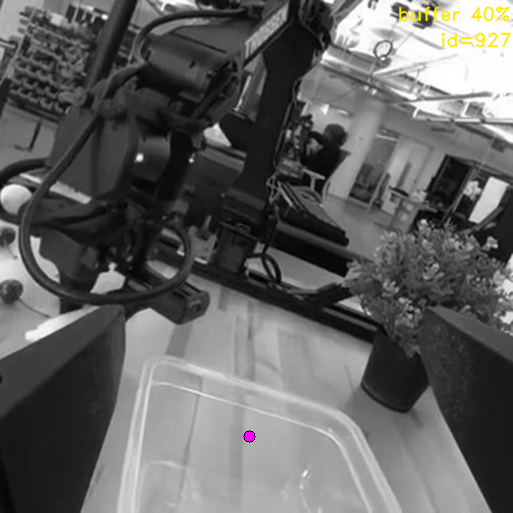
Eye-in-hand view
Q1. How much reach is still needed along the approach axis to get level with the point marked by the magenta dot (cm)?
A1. 22.7 centimetres

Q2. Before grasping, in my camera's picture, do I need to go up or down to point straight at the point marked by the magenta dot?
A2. down

